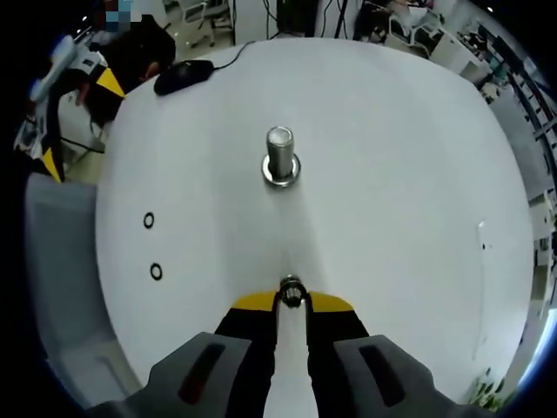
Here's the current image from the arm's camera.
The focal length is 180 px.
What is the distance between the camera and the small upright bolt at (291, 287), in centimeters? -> approx. 12.4 cm
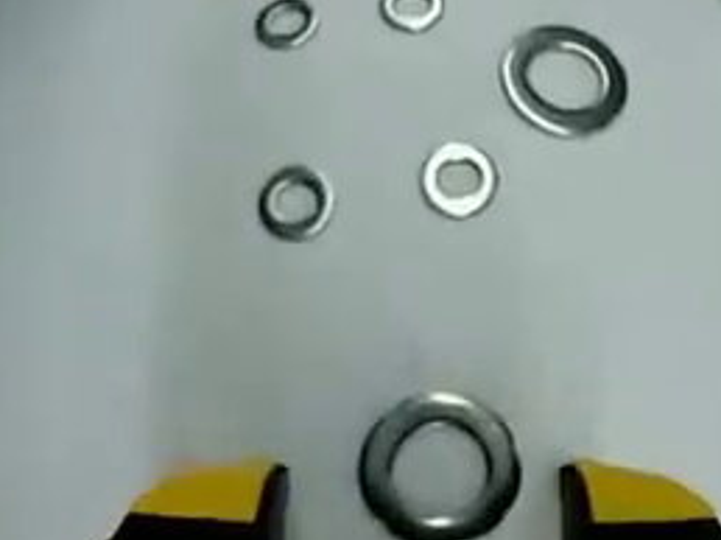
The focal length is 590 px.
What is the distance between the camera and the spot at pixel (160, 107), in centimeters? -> approx. 15.8 cm
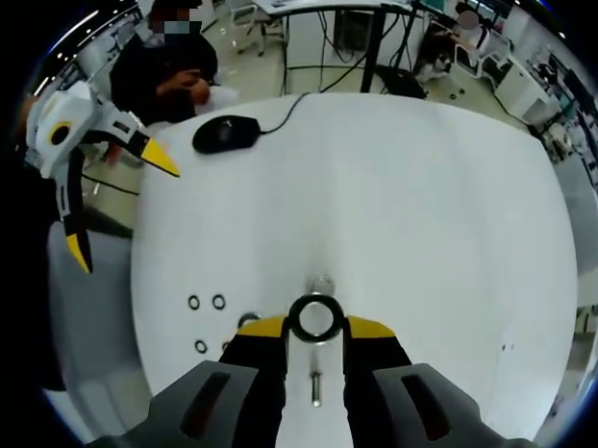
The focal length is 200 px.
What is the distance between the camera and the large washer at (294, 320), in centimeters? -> approx. 12.3 cm
